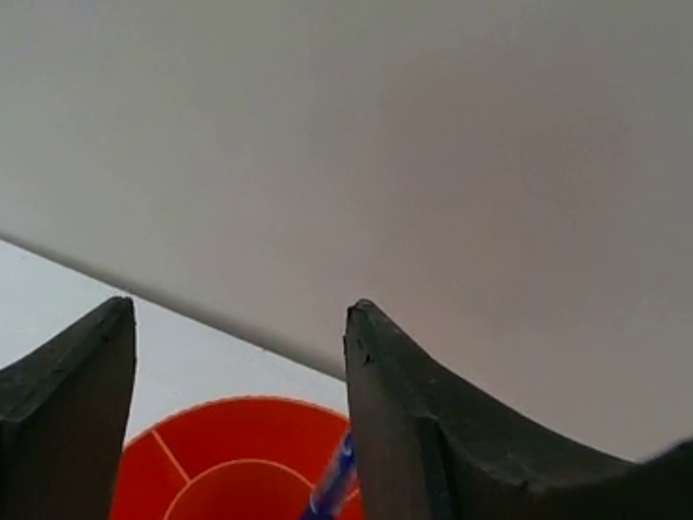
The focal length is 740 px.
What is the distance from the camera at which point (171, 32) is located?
0.31 m

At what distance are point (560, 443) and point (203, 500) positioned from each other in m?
0.21

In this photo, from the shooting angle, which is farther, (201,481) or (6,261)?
(6,261)

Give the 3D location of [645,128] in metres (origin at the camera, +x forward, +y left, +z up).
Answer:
(0.252, -0.098, 0.044)

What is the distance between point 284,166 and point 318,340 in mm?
126

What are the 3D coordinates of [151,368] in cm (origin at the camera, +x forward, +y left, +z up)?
(43.8, 11.8, -6.6)

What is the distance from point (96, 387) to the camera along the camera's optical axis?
4.45 inches

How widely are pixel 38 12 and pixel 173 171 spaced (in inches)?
3.99

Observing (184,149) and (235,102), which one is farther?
(184,149)

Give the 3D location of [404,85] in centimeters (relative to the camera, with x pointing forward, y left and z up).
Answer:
(27.9, -2.1, 6.6)

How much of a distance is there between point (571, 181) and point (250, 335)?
0.778ft

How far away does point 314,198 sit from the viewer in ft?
1.13

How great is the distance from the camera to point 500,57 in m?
0.26

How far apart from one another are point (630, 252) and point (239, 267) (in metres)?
0.20

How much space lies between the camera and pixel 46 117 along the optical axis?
1.273 feet

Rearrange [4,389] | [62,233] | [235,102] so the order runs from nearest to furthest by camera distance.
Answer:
[4,389], [235,102], [62,233]

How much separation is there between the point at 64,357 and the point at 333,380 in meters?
0.34

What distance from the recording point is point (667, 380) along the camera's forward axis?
0.33 meters

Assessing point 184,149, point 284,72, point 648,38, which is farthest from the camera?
point 184,149

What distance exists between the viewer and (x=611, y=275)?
303 mm

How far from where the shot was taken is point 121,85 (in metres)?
0.34

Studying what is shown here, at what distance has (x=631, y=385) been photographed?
1.125ft

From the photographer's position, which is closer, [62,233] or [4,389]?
[4,389]
